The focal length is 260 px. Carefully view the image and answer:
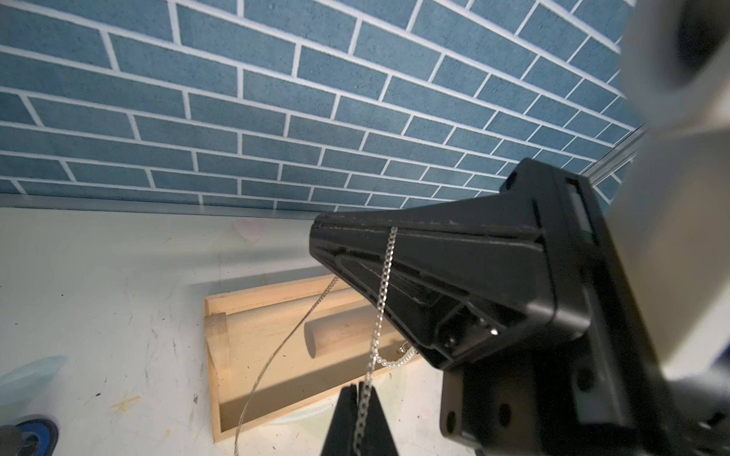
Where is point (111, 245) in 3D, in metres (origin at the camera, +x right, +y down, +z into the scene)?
(-0.334, 0.001, 0.348)

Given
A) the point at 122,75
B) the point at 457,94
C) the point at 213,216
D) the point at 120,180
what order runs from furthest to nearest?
1. the point at 213,216
2. the point at 457,94
3. the point at 120,180
4. the point at 122,75

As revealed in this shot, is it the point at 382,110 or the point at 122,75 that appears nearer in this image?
the point at 122,75

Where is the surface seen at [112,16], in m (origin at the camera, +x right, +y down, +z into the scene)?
(-0.211, -0.186, 0.222)

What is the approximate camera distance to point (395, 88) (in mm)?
357

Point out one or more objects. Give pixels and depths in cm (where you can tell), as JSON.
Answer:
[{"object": "necklace", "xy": [381, 300]}, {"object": "stand", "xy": [253, 355], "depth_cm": 33.4}]

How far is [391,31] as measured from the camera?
0.300 meters

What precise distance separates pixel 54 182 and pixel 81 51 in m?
0.175

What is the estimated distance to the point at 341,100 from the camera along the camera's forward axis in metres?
0.347

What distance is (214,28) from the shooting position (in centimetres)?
24.9

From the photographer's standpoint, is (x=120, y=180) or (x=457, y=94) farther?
(x=457, y=94)

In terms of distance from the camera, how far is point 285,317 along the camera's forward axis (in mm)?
375

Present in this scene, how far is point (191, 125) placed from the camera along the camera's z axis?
31.5 centimetres

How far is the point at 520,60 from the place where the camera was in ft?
1.236

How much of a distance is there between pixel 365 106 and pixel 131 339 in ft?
1.333

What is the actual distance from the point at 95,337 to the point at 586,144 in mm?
920

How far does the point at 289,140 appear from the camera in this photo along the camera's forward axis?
37.3 centimetres

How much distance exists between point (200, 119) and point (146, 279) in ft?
0.681
